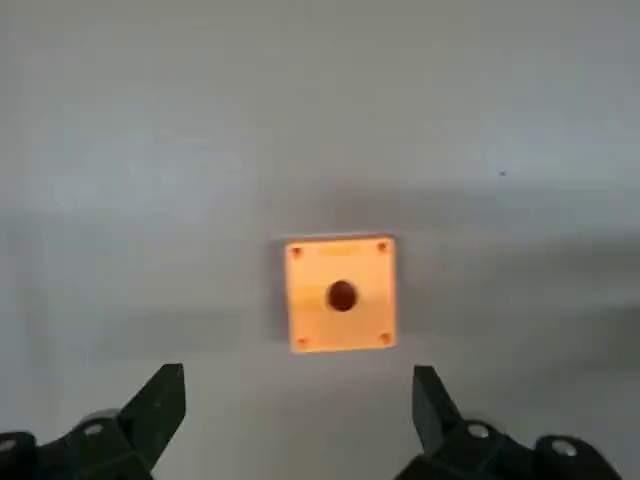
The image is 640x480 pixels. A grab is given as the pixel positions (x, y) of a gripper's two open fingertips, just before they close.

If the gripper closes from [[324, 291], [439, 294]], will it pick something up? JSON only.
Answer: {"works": false, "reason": "finger_hits_object"}

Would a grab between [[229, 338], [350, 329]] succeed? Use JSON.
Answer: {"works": false, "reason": "finger_hits_object"}

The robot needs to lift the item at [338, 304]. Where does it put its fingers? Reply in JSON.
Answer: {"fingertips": [[277, 291], [401, 286]]}

